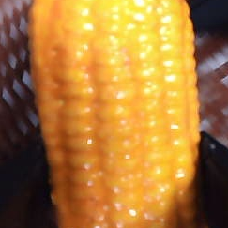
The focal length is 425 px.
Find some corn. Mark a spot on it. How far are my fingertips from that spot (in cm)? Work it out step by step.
Where the fingertips would meet: at (125, 147), depth ≈ 13.3 cm
Corn: at (116, 108), depth ≈ 10.6 cm
Ahead = object depth - fingertip depth = 10.6 - 13.3 = -2.7 cm
Right of the fingertips ≈ -0.2 cm
Down from the fingertips ≈ -1.5 cm
Straight-line distance = √(ahead² + right² + down²) = √((-2.7)² + (-0.2)² + (-1.5)²) = 3.1 cm
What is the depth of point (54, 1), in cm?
10.7
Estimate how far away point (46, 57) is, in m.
0.107
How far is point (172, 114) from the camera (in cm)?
11.1
